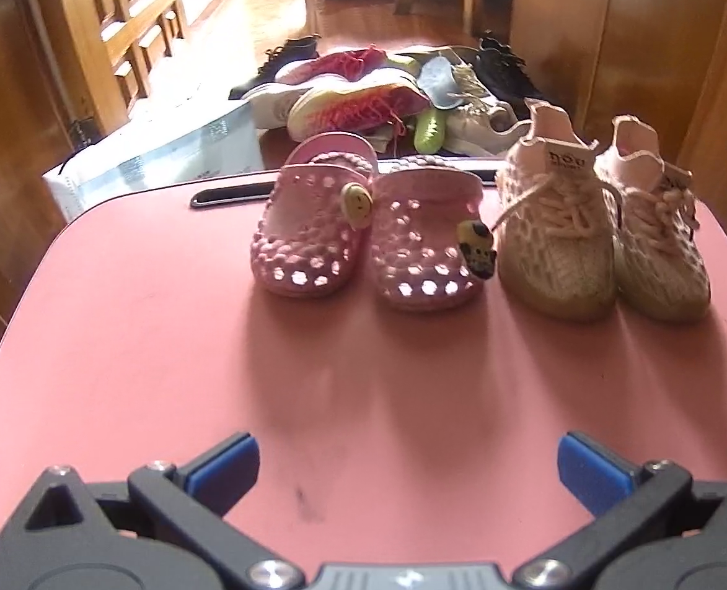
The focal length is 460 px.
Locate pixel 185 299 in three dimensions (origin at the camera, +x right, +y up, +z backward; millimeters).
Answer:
(-121, -1, -296)

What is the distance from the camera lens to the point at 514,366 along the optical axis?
9.33 inches

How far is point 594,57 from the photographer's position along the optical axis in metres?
0.56

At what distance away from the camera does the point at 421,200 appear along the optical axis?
0.860ft

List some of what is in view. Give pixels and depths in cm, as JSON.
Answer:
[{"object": "white box", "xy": [149, 163], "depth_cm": 43.9}, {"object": "pink table", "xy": [211, 367], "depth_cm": 25.7}]

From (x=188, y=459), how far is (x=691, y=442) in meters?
0.27

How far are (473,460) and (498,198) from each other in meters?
0.18

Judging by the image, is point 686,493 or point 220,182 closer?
point 686,493

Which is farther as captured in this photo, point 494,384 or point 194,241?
point 194,241

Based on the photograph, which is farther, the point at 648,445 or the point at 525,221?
the point at 525,221

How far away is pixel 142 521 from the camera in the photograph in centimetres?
8.3

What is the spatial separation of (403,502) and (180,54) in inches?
48.85

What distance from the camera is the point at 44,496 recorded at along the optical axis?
7.2cm

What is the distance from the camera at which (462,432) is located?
21.6 centimetres

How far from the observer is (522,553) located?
0.17m

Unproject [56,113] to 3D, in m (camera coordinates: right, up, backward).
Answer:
(-0.434, 0.259, -0.505)

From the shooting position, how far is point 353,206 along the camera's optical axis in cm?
27.2
